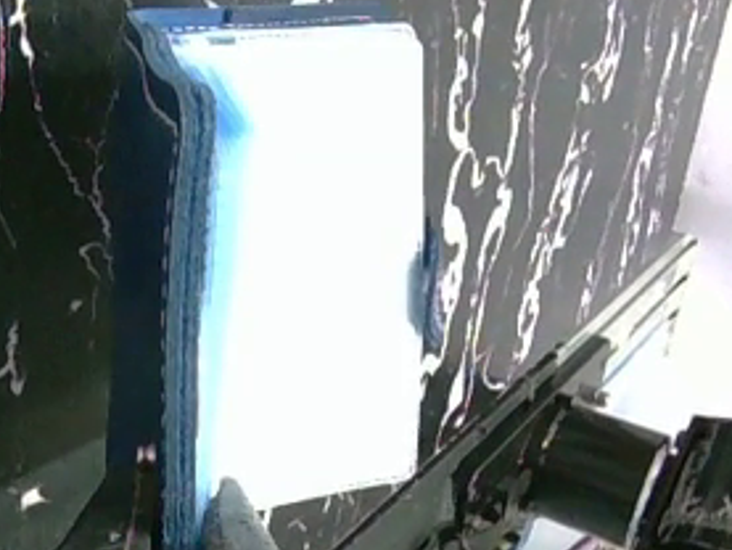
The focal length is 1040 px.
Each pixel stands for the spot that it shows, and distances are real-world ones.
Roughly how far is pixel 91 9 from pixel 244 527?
0.115m

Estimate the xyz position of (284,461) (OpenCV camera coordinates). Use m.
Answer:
(-0.016, 0.037, 0.204)

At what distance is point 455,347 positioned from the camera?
0.426 meters

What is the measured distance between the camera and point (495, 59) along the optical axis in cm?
37.8

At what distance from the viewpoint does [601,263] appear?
1.946 feet

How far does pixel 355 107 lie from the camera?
0.647 ft

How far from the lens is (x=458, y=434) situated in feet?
1.505

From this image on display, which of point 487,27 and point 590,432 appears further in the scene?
point 590,432

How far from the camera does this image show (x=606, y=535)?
53.1 cm

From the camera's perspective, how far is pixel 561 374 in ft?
1.896

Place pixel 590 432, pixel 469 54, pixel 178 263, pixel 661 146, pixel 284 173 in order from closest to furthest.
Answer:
pixel 178 263 < pixel 284 173 < pixel 469 54 < pixel 590 432 < pixel 661 146

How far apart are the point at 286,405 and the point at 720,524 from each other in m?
0.356

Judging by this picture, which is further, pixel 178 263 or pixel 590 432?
pixel 590 432

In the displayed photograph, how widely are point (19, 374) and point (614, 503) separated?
0.385m

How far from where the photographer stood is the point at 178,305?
0.362 ft

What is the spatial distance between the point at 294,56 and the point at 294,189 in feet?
0.076

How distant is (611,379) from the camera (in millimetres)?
697

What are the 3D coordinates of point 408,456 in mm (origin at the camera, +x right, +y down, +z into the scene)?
(9, 39, 222)

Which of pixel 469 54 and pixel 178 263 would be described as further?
pixel 469 54

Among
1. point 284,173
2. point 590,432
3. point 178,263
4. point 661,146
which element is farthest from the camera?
point 661,146

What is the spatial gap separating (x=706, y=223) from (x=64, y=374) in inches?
25.55

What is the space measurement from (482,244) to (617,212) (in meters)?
0.201

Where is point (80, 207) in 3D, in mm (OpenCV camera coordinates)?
(-57, -14, 202)
